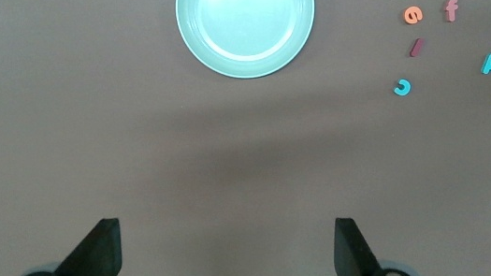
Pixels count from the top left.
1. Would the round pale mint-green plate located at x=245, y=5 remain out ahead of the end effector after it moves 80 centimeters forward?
no
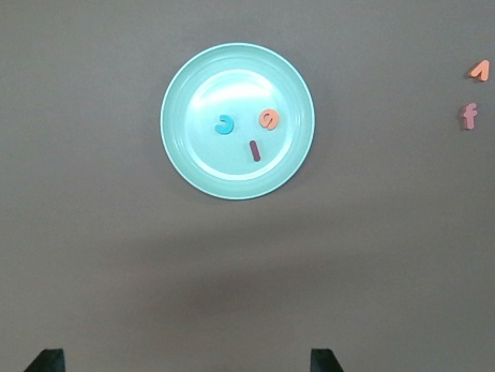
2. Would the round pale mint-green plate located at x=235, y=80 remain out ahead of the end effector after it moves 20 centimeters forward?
yes
